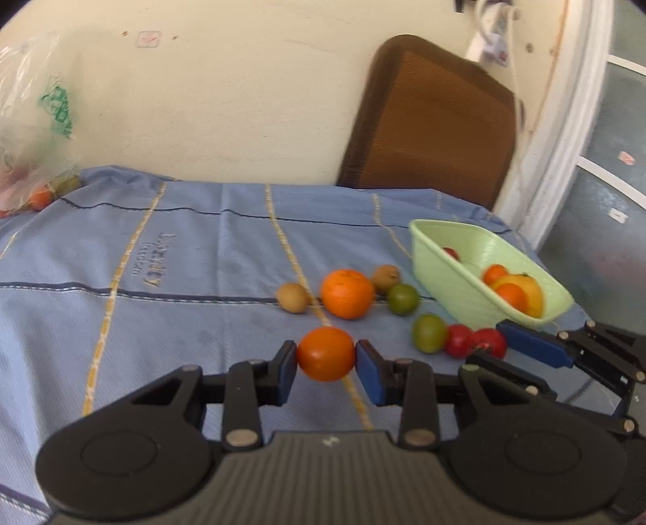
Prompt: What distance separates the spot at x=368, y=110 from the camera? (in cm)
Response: Around 39 cm.

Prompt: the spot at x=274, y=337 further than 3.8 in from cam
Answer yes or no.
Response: Yes.

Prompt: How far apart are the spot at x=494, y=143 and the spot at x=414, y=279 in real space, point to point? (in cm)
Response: Around 39 cm.

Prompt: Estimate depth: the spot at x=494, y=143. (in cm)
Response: Around 49 cm.

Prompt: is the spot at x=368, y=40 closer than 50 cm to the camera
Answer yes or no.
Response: Yes.

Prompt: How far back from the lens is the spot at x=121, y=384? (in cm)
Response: Around 13 cm.

